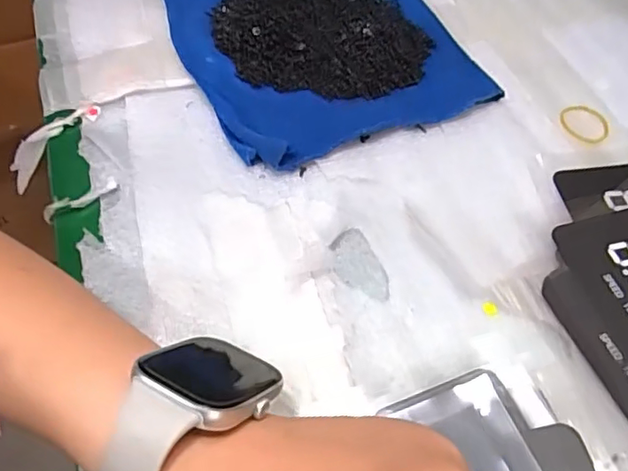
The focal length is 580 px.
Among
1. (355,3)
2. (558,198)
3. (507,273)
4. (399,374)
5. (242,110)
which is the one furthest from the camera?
(355,3)

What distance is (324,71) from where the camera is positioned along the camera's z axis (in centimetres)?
35.3

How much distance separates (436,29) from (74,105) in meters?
0.234

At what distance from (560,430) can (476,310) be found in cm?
6.1

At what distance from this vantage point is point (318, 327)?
25.5 cm

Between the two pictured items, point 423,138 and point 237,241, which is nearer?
point 237,241

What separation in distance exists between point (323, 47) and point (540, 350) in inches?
8.64

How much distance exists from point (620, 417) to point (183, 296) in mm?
193

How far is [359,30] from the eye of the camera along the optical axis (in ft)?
1.185

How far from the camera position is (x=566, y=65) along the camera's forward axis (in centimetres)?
37.2

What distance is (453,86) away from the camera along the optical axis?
0.346 meters

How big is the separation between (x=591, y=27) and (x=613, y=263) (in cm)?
20.1

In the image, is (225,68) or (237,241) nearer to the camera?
(237,241)

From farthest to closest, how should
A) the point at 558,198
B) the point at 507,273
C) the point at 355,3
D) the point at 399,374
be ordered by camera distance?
the point at 355,3 > the point at 558,198 > the point at 507,273 > the point at 399,374

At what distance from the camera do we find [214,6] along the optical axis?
0.388m

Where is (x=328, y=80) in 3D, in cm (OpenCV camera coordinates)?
(0.9, -9.4, 35.0)

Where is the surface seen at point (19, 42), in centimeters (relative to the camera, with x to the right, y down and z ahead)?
(-58.5, -38.5, 116.2)

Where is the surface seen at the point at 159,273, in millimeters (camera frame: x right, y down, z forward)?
(-72, 18, 272)

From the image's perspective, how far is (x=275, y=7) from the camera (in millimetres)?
382

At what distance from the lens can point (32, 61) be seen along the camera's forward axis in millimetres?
1192

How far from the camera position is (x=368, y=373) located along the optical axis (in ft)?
0.814

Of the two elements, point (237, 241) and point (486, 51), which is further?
point (486, 51)
